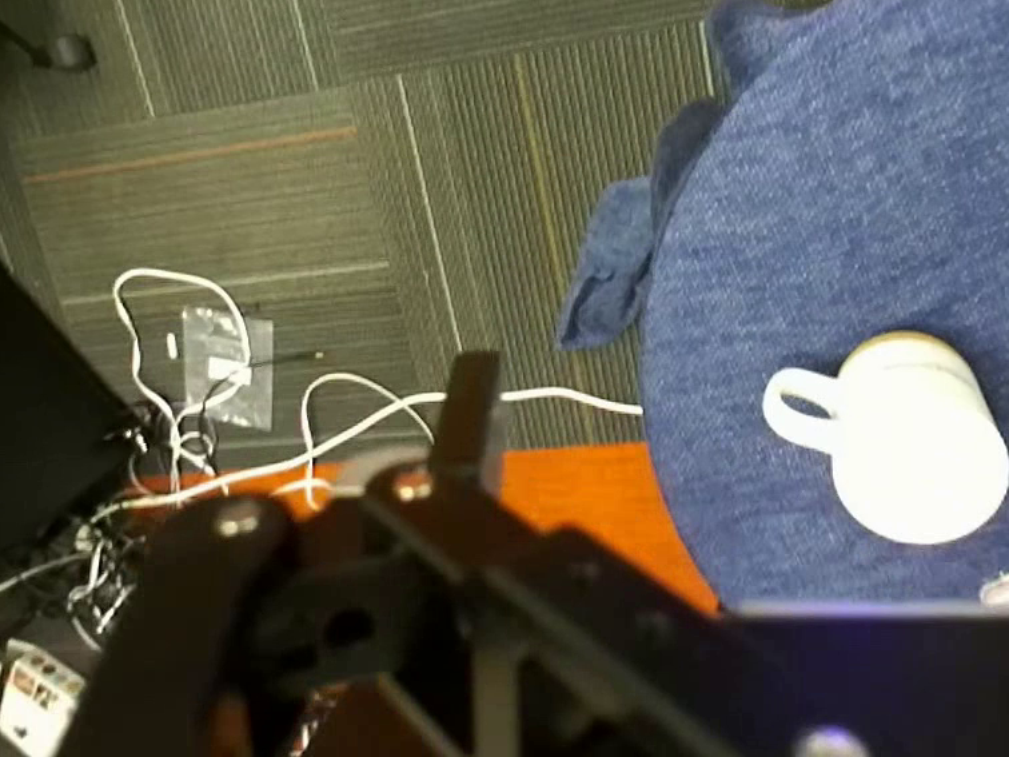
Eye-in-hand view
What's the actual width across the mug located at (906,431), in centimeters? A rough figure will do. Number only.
9

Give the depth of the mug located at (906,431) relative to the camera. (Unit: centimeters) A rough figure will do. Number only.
51

